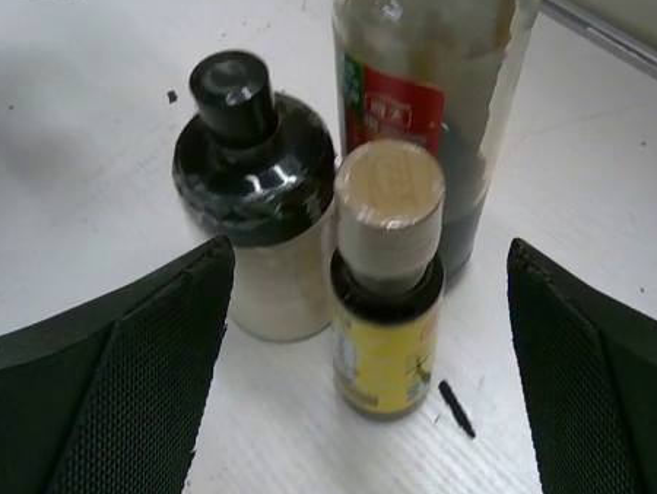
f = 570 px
- measured fingertip distance to the small yellow bottle @ [386, 271]: 0.008 meters
